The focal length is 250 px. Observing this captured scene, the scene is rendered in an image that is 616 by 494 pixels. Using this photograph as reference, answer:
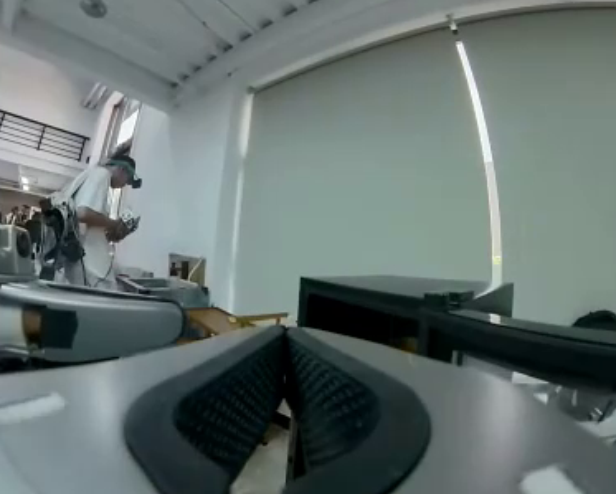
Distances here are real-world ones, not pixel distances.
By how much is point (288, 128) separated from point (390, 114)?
784 millimetres

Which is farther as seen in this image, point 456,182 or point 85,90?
point 85,90

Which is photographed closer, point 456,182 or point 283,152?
point 456,182

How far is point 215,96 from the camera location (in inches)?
78.00

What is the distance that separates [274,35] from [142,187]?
2.331 meters

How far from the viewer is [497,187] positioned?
1086 millimetres

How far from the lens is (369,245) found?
144.1cm

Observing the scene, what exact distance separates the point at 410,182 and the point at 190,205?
1.777m

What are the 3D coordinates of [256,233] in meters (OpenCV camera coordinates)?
(-0.392, -0.097, 1.886)

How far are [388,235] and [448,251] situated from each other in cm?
32.8

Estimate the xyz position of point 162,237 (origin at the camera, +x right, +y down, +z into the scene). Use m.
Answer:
(-1.468, -0.066, 2.290)

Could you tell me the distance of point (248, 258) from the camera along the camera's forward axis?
6.303 feet

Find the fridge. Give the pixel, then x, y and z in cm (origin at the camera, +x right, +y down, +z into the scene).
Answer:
(382, 304), at (12.7, 10.0, 42.4)

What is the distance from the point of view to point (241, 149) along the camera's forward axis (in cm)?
198.2

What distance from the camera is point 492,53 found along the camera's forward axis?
1.018 metres

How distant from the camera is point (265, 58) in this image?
1.695m

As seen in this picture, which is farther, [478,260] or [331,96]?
[331,96]

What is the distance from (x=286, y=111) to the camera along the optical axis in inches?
69.70
